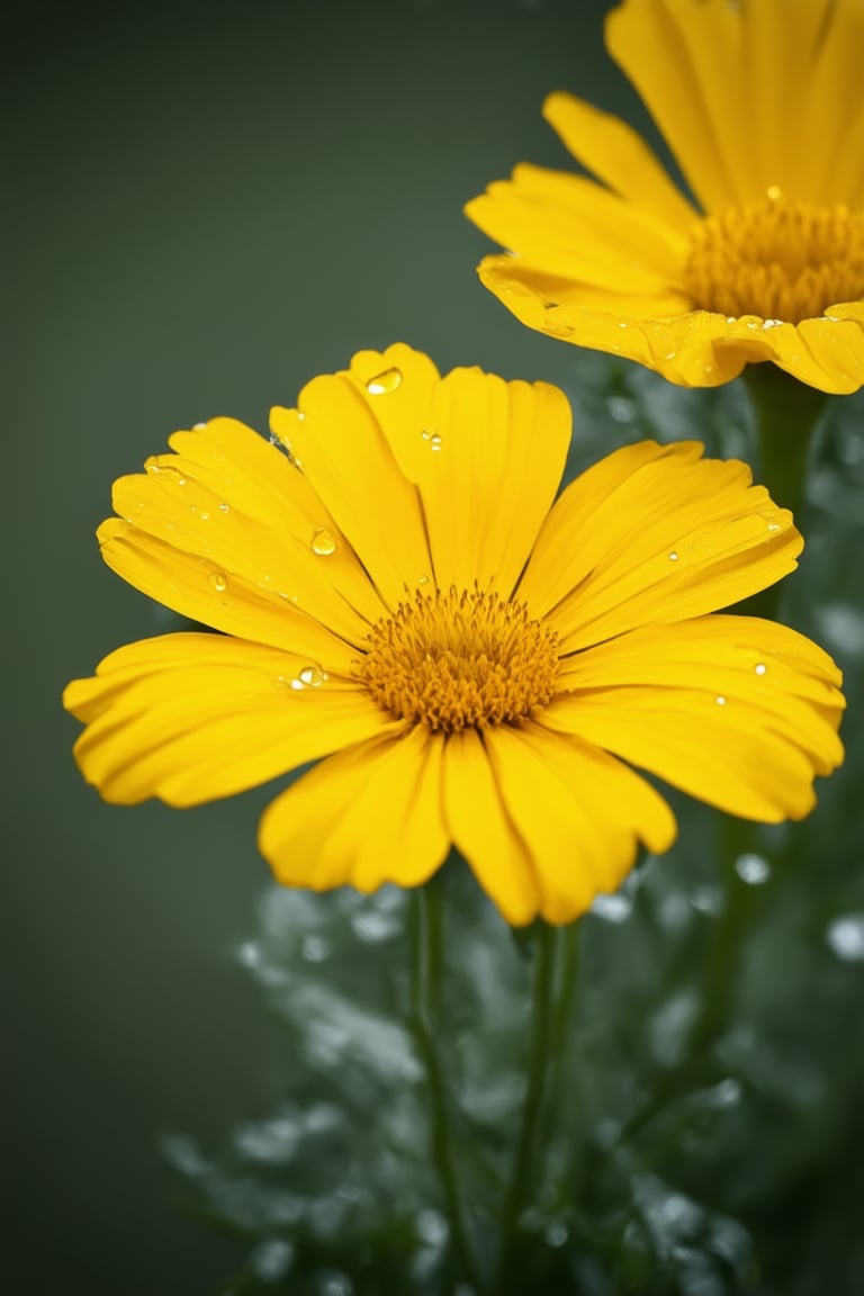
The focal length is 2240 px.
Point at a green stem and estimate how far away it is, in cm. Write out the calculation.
Position in the image: (540, 1079)
Endpoints: (506, 1288), (564, 928)
Apparent span = √((564 − 506)² + (1288 − 928)²) = 365 px
True span ≈ 2.8 cm
Distance = focal length × true span ÷ apparent span = 2240 × 2.8 ÷ 365 = 17.2 cm
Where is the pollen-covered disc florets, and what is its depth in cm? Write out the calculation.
Position in the image: (460, 662)
Endpoints: (359, 664), (556, 662)
Apparent span = √((556 − 359)² + (664 − 662)²) = 197 px
True span ≈ 1.4 cm
Distance = focal length × true span ÷ apparent span = 2240 × 1.4 ÷ 197 = 15.9 cm
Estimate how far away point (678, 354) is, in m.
0.159
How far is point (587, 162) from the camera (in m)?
0.196
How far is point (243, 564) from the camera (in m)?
0.164
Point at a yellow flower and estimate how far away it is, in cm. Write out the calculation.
Position in the image: (453, 641)
Endpoints: (110, 564), (836, 681)
Apparent span = √((836 − 110)² + (681 − 564)²) = 735 px
True span ≈ 5.3 cm
Distance = focal length × true span ÷ apparent span = 2240 × 5.3 ÷ 735 = 16.2 cm
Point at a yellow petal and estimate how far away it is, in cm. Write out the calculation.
Position in the image: (208, 717)
Endpoints: (84, 730), (377, 707)
Apparent span = √((377 − 84)² + (730 − 707)²) = 294 px
True span ≈ 2.0 cm
Distance = focal length × true span ÷ apparent span = 2240 × 2.0 ÷ 294 = 15.2 cm
